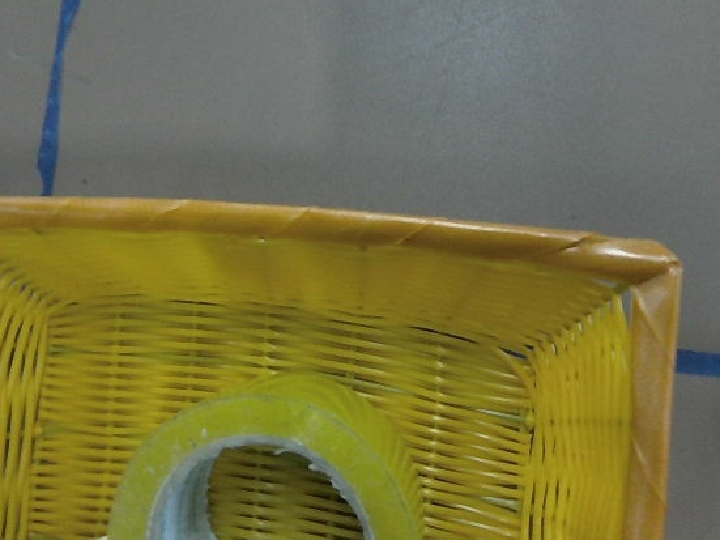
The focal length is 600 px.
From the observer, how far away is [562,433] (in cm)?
23.2

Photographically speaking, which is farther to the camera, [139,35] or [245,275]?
[139,35]

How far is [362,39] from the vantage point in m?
0.281

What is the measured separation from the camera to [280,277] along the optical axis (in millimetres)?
242

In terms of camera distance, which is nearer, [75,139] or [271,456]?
[271,456]

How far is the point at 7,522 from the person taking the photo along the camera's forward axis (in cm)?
26.4

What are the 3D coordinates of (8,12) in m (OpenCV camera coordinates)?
(-0.178, -0.130, 0.303)

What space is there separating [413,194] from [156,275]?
11.7 cm

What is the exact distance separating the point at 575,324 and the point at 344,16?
0.176 m

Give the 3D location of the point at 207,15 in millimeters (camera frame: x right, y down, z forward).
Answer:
(-74, -124, 291)

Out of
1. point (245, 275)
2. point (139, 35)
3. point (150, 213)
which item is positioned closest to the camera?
point (150, 213)

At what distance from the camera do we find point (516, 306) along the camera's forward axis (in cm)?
22.8

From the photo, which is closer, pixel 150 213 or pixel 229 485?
pixel 150 213

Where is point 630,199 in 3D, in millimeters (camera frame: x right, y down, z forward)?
(119, -31, 263)

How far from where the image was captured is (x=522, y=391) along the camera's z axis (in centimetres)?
25.0

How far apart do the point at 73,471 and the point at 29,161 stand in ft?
0.488

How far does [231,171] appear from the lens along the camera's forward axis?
28.4 cm

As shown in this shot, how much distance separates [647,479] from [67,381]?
23.9cm

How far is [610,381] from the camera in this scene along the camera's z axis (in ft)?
0.680

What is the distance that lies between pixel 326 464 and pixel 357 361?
6.1cm

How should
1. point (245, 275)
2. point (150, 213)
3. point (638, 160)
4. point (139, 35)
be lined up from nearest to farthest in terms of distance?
point (150, 213), point (245, 275), point (638, 160), point (139, 35)

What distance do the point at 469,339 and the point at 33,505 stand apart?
8.13 inches

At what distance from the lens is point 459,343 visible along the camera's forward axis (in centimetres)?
25.5
